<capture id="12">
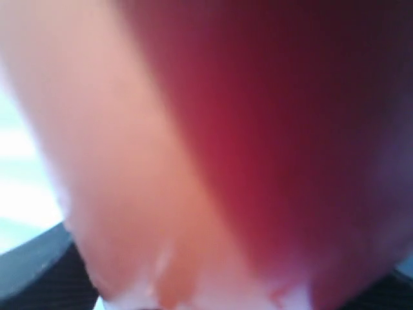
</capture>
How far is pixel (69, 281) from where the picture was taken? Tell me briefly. 80 millimeters or so.
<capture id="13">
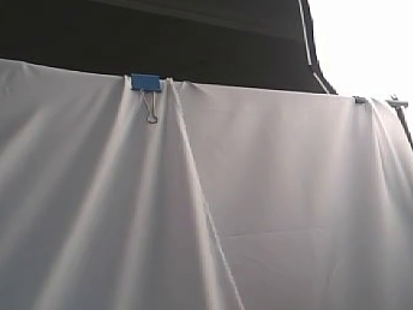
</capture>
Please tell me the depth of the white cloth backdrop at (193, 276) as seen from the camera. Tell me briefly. Somewhere near 536 millimeters.
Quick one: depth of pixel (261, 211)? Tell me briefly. 600 millimeters from the camera.
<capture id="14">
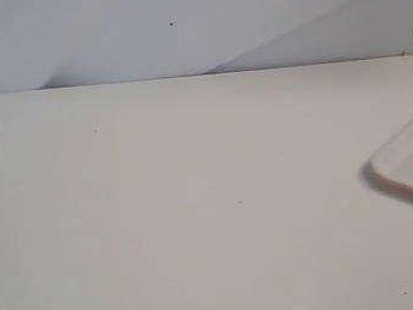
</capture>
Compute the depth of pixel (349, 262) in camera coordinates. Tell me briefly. Roughly 412 millimeters from the viewpoint.
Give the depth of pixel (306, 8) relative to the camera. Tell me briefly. Approximately 697 millimeters.
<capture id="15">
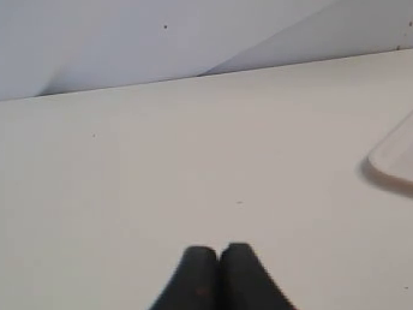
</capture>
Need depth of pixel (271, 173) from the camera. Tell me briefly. Looks like 518 millimeters.
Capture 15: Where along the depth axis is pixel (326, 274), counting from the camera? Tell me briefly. Around 400 millimeters.
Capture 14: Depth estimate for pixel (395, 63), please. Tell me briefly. 720 millimeters or so.
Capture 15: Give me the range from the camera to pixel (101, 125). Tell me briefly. Depth: 637 millimeters.
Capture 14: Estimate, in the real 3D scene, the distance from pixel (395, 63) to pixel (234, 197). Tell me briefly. That's roughly 342 millimeters.
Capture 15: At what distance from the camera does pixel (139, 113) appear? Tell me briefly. I'd estimate 653 millimeters.
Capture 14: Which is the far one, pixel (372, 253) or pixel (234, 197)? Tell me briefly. Probably pixel (234, 197).
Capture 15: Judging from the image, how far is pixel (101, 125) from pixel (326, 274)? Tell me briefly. 326 millimeters
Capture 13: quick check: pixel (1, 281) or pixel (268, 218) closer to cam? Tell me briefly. That would be pixel (1, 281).
